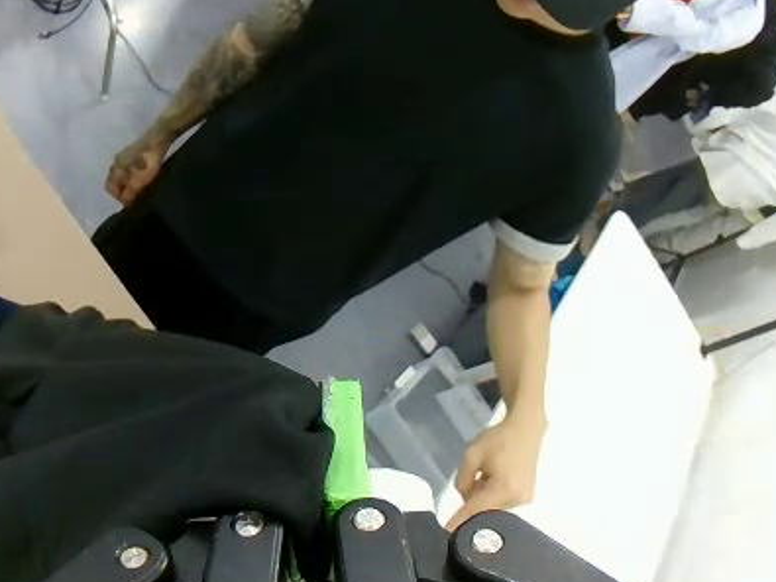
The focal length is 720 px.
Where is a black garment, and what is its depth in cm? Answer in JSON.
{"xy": [417, 115], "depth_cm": 77.2}
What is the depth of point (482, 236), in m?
2.94
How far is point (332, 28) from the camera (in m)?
0.78
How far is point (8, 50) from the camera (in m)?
1.92
